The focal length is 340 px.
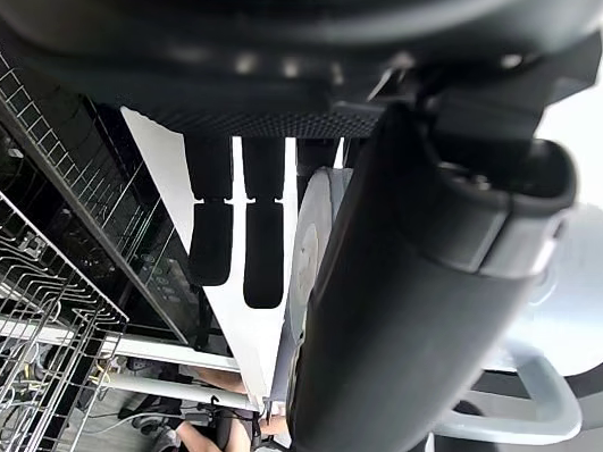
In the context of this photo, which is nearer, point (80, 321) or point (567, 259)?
point (567, 259)

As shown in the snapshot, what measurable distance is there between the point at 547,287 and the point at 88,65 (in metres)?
0.17

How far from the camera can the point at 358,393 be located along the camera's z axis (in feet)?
0.21

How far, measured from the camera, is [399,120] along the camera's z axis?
5.0 cm

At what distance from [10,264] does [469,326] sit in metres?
0.60

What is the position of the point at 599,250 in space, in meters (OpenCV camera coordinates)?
(0.128, 0.011, 0.147)

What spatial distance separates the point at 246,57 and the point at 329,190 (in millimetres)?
64

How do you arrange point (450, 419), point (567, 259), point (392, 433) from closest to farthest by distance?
point (392, 433), point (450, 419), point (567, 259)

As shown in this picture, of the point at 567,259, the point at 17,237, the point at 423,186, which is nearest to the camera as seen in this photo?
the point at 423,186

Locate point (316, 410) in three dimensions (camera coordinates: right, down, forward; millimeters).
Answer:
(3, 39, 71)

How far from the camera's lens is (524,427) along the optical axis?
0.12m

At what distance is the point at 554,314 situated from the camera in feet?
0.46

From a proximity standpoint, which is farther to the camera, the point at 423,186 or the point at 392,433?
the point at 392,433

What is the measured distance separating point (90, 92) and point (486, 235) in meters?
0.06

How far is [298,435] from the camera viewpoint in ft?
0.26

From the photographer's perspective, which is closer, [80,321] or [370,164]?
[370,164]

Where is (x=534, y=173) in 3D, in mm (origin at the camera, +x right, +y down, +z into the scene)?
(33, -7, 49)

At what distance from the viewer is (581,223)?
0.15 meters

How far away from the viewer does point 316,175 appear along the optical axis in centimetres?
12.2

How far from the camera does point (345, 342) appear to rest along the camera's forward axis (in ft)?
0.20

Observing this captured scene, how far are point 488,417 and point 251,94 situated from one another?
13.8cm

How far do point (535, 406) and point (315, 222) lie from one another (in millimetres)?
121

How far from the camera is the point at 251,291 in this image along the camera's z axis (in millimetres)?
139
